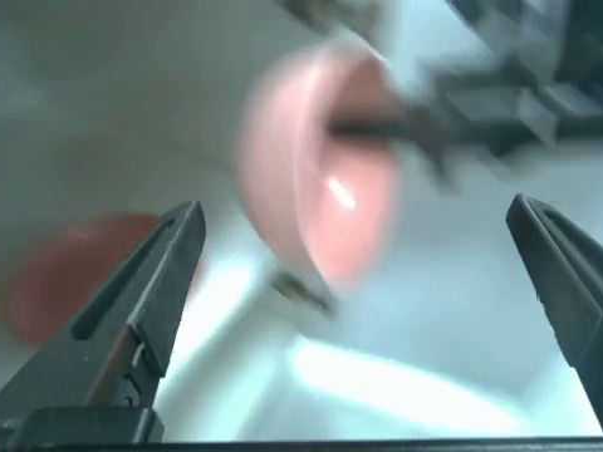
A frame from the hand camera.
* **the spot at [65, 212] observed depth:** 48.7 cm.
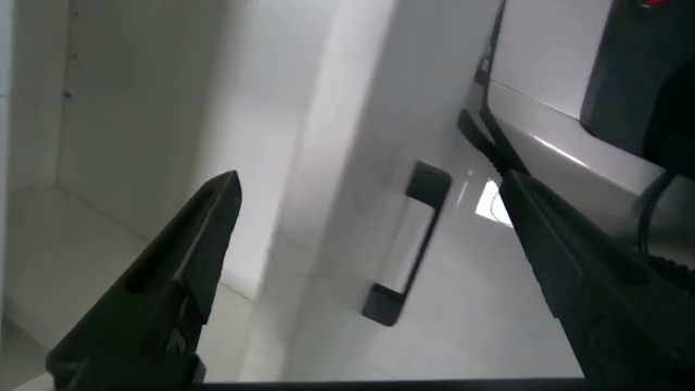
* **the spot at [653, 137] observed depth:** 35.9 cm.
